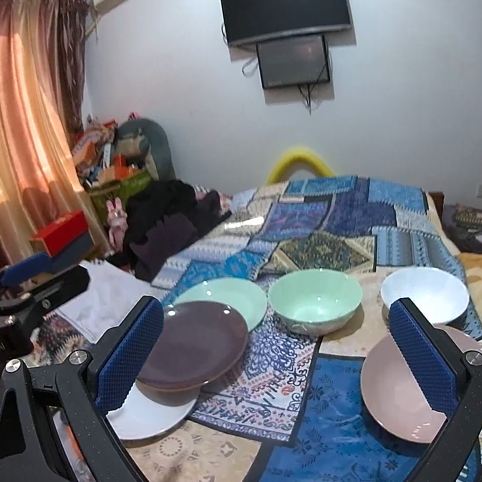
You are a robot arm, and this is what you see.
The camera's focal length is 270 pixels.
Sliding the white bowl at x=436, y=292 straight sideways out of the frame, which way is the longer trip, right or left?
left
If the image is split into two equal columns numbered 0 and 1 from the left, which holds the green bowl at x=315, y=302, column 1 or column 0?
column 1
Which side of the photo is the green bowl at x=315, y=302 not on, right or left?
left
